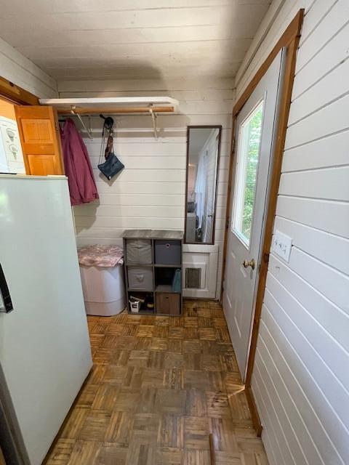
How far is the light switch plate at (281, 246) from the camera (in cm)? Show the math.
Opposite edges: (275, 230), (287, 262)
Real size ≈ 16.7 cm
Size in pixels = sqrt((287 - 275)^2 + (262 - 230)^2) = 34 px
Focal length ≈ 200 px
Distance = focal length * real size / size in pixels = 200 * 16.7 / 34 = 98.2 cm
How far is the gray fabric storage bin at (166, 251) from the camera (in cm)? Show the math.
Opposite edges: (154, 253), (181, 253)
Real size ≈ 29.3 cm
Size in pixels = 181 - 154 = 27 px
Distance = focal length * real size / size in pixels = 200 * 29.3 / 27 = 217.0 cm
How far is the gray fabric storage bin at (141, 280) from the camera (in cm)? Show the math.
Opposite edges: (127, 278), (153, 278)
Real size ≈ 28.4 cm
Size in pixels = 153 - 127 = 26 px
Distance = focal length * real size / size in pixels = 200 * 28.4 / 26 = 218.5 cm
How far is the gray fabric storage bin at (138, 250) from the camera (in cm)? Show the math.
Opposite edges: (125, 251), (152, 251)
Real size ≈ 28.4 cm
Size in pixels = 152 - 125 = 27 px
Distance = focal length * real size / size in pixels = 200 * 28.4 / 27 = 210.4 cm
